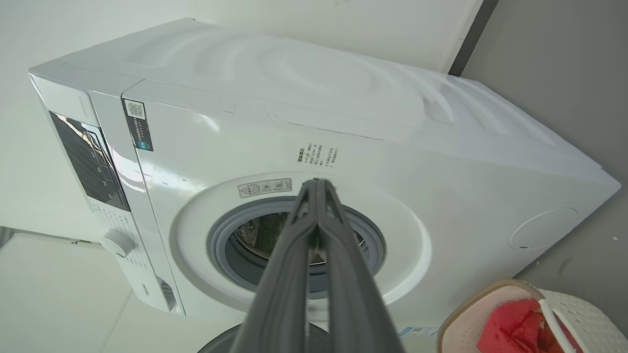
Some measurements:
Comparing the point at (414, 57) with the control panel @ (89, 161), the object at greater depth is the point at (414, 57).
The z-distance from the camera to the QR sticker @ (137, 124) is 28.7 centimeters.
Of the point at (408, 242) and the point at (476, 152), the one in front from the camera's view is the point at (476, 152).
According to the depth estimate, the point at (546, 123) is 52.0 centimeters from the camera.
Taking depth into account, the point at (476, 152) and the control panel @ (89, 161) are 53.7 centimeters apart.
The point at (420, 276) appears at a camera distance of 49.7 centimeters.
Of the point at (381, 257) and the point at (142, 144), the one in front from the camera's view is the point at (142, 144).
